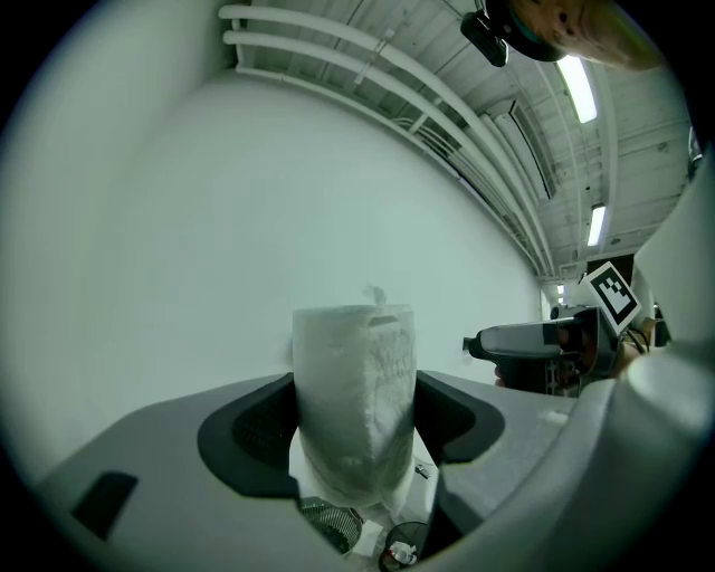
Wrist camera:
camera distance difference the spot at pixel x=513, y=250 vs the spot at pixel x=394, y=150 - 41 inches.
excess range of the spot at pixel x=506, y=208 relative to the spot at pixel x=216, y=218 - 44 inches.
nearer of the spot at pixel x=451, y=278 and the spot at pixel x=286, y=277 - The spot at pixel x=286, y=277.
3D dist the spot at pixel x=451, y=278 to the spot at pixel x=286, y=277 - 42 inches.
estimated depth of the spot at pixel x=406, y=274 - 36 inches.
